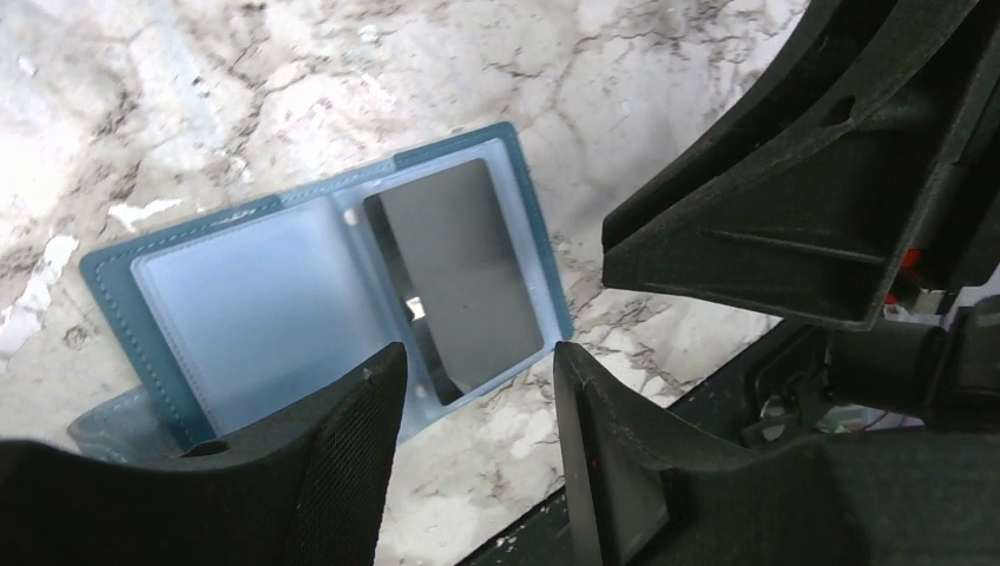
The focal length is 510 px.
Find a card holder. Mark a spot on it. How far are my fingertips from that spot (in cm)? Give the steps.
Where the fingertips would meet: pixel (479, 353), depth ≈ 14.9 cm
Card holder: pixel (255, 297), depth ≈ 16.3 cm
Ahead = object depth - fingertip depth = 16.3 - 14.9 = 1.4 cm
Right of the fingertips ≈ -7.3 cm
Down from the fingertips ≈ -1.6 cm
Distance = √(ahead² + right² + down²) = √(1.4² + (-7.3)² + (-1.6)²) = 7.6 cm
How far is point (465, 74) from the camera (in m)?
0.21
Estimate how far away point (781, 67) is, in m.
0.16
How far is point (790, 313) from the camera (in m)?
0.16
